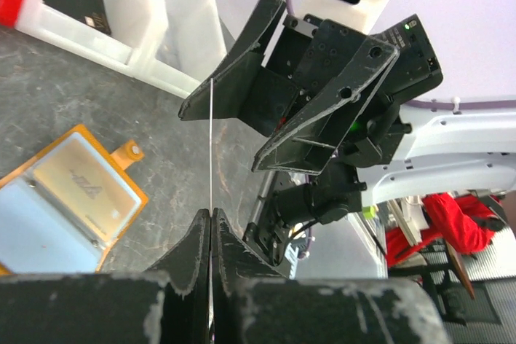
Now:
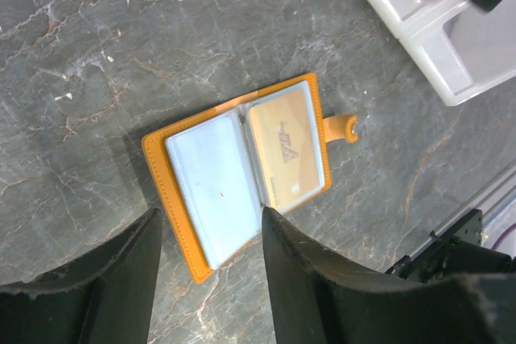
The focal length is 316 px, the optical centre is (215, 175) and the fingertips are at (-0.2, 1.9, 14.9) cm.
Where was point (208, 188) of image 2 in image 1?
[24, 246]
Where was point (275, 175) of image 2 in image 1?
[89, 212]
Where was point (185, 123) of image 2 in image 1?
out of view
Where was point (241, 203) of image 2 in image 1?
[69, 246]
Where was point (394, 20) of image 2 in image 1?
[120, 67]
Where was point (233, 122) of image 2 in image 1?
[22, 187]
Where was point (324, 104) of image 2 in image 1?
[106, 143]
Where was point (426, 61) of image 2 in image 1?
[165, 84]
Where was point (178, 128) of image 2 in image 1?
out of view
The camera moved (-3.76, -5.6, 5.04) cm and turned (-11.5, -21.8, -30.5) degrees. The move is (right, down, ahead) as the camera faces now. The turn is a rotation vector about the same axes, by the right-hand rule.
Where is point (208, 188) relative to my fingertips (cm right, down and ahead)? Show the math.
Match in image 1: (24, 246)
Lens distortion: small
With the camera's turn undone = (24, 246) rotated by (11.5, 21.8, 30.5) degrees = (166, 115)
Shift in y = 115 - 188 = -73 px
Pixels from centre = 115 - 175 = -60 px
Depth = (focal length * move down - pixels from centre * move ahead) / shift = (316 * (-5.6) - (-60) * 5.04) / (-73) = (-1769.6 - (-302.4)) / (-73) = -1467.2 / (-73) = 20.1 cm
Right of the camera = (x - centre x) * depth / focal length = (208 - 215) * 20.1 / 316 = -0.4 cm
Down from the camera = (y - centre y) * depth / focal length = (188 - 175) * 20.1 / 316 = 0.8 cm
Offset = (right, down, depth) - fingertips = (-0.4, 0.8, 20.1) - (-0.2, 1.9, 14.9) = (-0.2, -1.1, 5.2) cm
If I closed now, would that point be between the fingertips? no
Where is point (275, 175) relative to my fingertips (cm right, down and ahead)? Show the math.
Match in image 1: (89, 212)
Lens distortion: small
With the camera's turn undone = (89, 212) rotated by (11.5, 21.8, 30.5) degrees = (225, 116)
Shift in y = 116 - 175 = -59 px
Pixels from centre = 116 - 175 = -59 px
Depth = (focal length * move down - pixels from centre * move ahead) / shift = (316 * (-5.6) - (-59) * 5.04) / (-59) = (-1769.6 - (-297.36)) / (-59) = -1472.24 / (-59) = 25.0 cm
Right of the camera = (x - centre x) * depth / focal length = (275 - 215) * 25.0 / 316 = 4.7 cm
Down from the camera = (y - centre y) * depth / focal length = (175 - 175) * 25.0 / 316 = 0.0 cm
Offset = (right, down, depth) - fingertips = (4.7, 0.0, 25.0) - (-0.2, 1.9, 14.9) = (4.9, -1.9, 10.1) cm
If I closed now, would that point be between the fingertips? no
